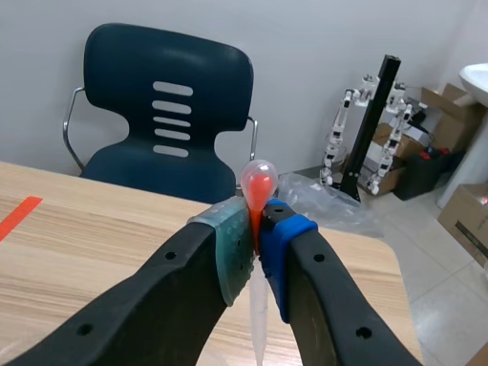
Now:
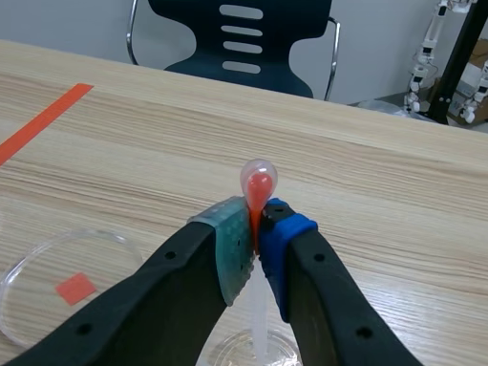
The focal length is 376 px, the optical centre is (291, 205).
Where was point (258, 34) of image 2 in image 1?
[186, 125]
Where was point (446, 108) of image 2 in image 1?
[355, 181]
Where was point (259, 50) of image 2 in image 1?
[187, 137]
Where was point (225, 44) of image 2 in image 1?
[156, 131]
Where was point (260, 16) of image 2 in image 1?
[188, 111]
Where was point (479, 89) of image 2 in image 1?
[381, 166]
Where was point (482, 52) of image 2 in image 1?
[383, 133]
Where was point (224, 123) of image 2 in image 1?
[155, 232]
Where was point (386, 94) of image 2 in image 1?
[303, 167]
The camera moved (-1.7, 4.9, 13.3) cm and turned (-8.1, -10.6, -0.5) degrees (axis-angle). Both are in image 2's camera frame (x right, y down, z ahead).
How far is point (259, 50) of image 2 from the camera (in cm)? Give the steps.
Match in image 1: (187, 137)
Lens distortion: small
Without the rotation = (187, 137) rotated by (8.1, 10.6, 0.5) degrees = (258, 83)
Disparity in y = 83 - 50 = 33 px
Pixels from centre = 83 - 205 = -122 px
Depth = (focal length · move down - pixels from centre · move ahead) / disparity = (376 · 4.9 - (-122) · 13.3) / 33 = (1842.4 - (-1622.6)) / 33 = 3465 / 33 = 105.0 cm
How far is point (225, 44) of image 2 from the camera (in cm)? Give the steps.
Match in image 1: (156, 131)
Lens distortion: small
Without the rotation = (156, 131) rotated by (8.1, 10.6, 0.5) degrees = (228, 78)
Disparity in y = 78 - 44 = 34 px
Pixels from centre = 78 - 205 = -127 px
Depth = (focal length · move down - pixels from centre · move ahead) / disparity = (376 · 4.9 - (-127) · 13.3) / 34 = (1842.4 - (-1689.1)) / 34 = 3531.5 / 34 = 103.9 cm
